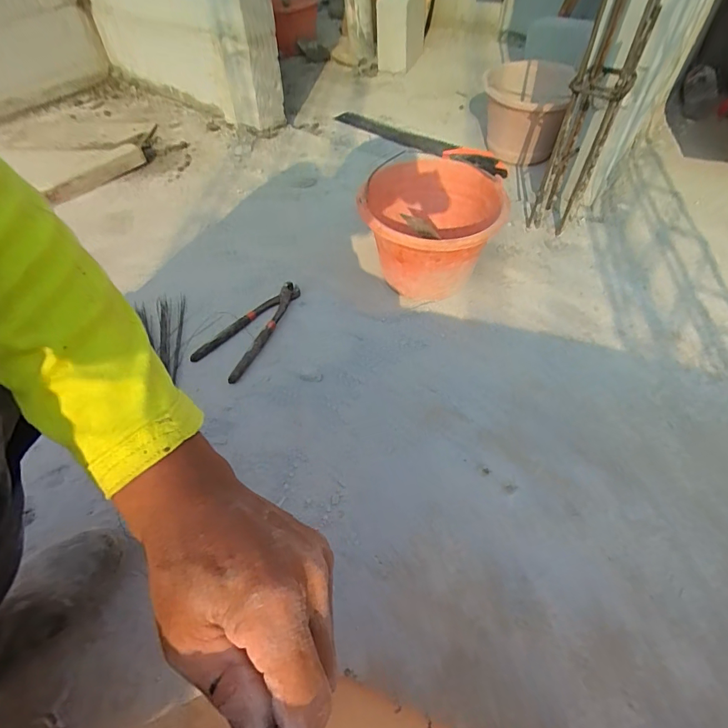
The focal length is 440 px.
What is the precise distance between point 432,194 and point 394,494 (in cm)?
53.2

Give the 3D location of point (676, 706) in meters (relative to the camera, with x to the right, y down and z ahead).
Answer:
(0.302, 0.331, 0.425)

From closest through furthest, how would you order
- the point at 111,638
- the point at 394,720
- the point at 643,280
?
the point at 394,720
the point at 111,638
the point at 643,280

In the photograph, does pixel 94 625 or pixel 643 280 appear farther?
pixel 643 280

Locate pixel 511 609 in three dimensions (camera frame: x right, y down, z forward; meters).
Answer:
(0.160, 0.266, 0.478)

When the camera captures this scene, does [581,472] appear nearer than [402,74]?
Yes

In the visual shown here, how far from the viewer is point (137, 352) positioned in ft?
0.780

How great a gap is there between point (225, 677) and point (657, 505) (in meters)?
0.558

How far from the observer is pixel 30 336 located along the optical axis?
210 mm

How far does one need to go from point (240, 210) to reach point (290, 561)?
0.928m

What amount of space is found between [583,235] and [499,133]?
36.1 centimetres

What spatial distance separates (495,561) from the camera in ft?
1.665

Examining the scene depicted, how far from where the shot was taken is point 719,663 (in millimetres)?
447

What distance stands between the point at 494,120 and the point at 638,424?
78.4 centimetres

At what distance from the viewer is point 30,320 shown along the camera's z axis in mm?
211

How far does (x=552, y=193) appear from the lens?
0.858 metres

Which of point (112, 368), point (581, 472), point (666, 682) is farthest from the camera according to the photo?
point (581, 472)

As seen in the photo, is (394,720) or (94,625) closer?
(394,720)

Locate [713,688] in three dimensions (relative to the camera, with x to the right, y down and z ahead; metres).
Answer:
(0.345, 0.321, 0.434)

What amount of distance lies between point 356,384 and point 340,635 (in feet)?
1.084

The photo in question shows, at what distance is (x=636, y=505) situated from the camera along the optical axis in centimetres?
54.7

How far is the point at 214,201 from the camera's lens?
1068mm

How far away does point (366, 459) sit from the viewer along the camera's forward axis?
600mm
